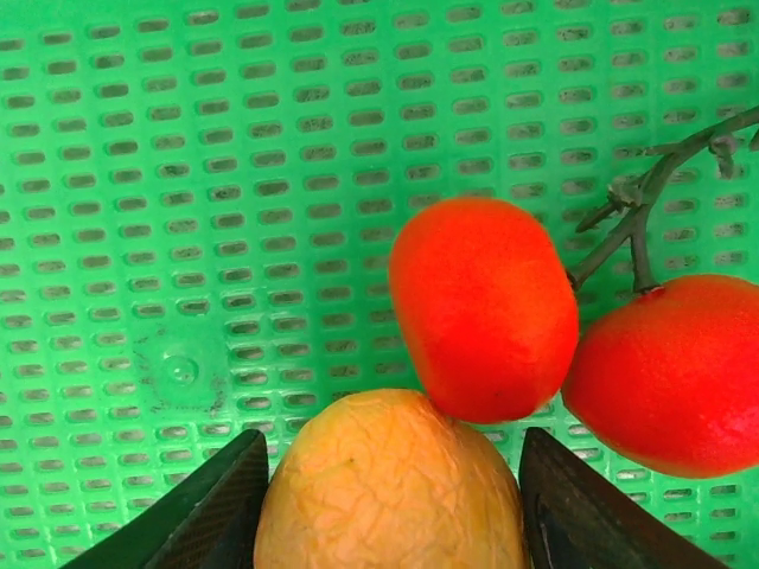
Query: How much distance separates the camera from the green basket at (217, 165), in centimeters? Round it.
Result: 11 centimeters
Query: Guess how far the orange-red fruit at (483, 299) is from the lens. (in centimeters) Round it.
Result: 8 centimeters
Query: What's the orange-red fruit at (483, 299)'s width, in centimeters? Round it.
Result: 3 centimeters
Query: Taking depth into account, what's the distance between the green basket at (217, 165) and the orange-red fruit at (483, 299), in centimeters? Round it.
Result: 7 centimeters
